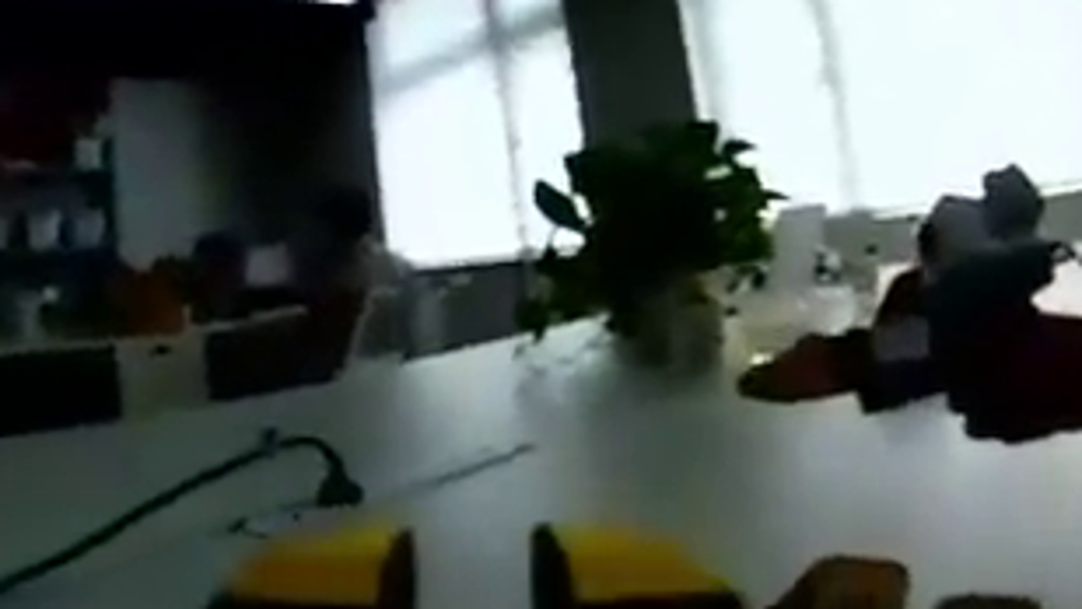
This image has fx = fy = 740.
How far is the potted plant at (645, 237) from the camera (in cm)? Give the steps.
Physical size ≈ 34.3 cm
Edges: (553, 227), (769, 252)
Size in pixels = √((769 − 553)² + (252 − 227)²) = 217 px
Depth = focal length × physical size / size in pixels = 740 × 34.3 / 217 = 117.0 cm
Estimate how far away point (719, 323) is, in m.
0.960
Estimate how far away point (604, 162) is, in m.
1.102
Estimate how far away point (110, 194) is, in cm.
451.8
